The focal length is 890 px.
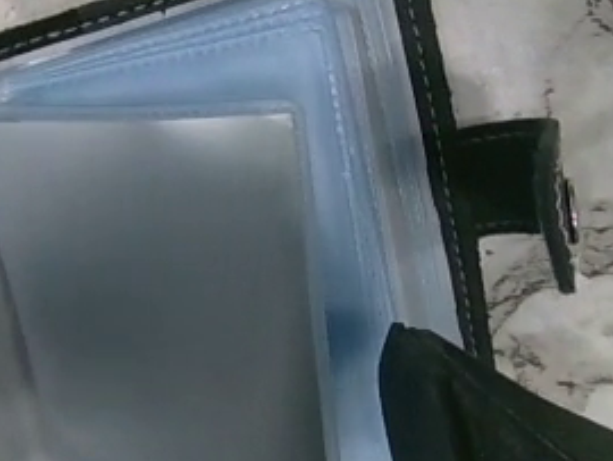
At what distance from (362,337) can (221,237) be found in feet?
0.150

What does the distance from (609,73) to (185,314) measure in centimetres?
9.4

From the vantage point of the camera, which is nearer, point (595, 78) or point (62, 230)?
point (62, 230)

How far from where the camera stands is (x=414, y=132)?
16.4 centimetres

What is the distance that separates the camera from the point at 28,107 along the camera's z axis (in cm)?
13.6

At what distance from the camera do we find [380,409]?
0.547ft

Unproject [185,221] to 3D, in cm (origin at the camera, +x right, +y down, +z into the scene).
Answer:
(-1.8, -0.1, 12.8)

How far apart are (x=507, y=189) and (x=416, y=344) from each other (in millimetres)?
38

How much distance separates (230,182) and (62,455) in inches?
2.69

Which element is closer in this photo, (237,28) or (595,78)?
(237,28)

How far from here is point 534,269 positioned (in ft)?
0.606

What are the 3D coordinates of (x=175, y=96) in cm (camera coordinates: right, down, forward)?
(-2.1, -2.1, 14.1)

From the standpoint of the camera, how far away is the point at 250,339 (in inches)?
5.18

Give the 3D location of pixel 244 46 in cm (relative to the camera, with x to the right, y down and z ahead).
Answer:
(-1.0, -2.9, 14.2)

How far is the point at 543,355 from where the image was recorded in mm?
192

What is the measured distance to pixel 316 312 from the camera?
0.421 feet

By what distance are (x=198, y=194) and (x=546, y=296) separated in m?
0.090

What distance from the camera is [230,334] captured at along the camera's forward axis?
0.435 feet

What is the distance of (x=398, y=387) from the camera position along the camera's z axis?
14.6 cm
